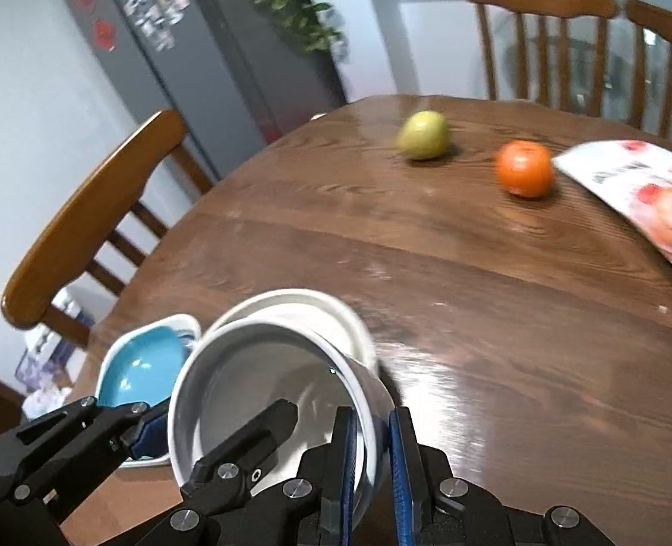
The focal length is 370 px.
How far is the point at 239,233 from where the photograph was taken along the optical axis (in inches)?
17.29

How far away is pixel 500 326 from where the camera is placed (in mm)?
254

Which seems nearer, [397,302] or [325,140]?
[397,302]

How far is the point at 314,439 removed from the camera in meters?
0.15

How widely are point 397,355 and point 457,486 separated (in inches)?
7.74

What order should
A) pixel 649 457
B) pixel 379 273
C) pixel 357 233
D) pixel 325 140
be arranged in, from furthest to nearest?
pixel 325 140, pixel 357 233, pixel 379 273, pixel 649 457

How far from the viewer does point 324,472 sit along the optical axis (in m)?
0.08

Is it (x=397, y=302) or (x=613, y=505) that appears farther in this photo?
(x=397, y=302)

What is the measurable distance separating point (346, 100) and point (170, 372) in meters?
1.41

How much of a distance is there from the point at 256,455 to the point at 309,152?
0.47 m

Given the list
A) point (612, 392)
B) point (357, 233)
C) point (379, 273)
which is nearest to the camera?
point (612, 392)

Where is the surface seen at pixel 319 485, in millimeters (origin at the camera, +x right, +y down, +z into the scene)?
(-5, 51, 78)

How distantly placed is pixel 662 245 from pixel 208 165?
159.4 cm

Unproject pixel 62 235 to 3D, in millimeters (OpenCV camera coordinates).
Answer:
(-425, -74, 453)

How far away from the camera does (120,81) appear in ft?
4.23

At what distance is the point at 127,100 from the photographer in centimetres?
139.5

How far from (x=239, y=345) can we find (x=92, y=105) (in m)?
1.85

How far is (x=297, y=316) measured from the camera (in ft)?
0.84

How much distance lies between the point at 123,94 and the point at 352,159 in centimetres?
154.1

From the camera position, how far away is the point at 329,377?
0.15m

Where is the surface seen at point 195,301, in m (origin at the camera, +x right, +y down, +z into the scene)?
(-0.157, 0.028, 0.387)

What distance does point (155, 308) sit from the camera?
406 millimetres

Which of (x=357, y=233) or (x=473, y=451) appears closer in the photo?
(x=473, y=451)
